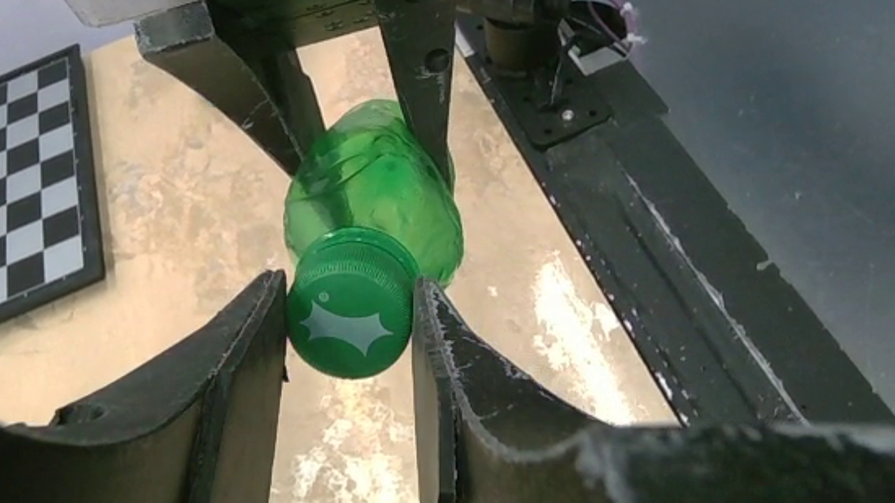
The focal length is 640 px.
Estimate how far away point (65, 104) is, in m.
0.657
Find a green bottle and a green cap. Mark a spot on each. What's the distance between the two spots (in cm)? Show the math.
Green bottle: pixel (368, 248), depth ~ 14.4 cm
Green cap: pixel (350, 300), depth ~ 13.8 cm
Gap in the image plane ~ 1.1 cm
Depth gap = 14.4 - 13.8 = 0.6 cm
Straight-line distance = sqrt(gap in the image plane**2 + depth gap**2) = sqrt(1.1**2 + 0.6**2) = 1.3 cm
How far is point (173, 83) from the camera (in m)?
0.670
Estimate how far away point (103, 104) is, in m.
0.675
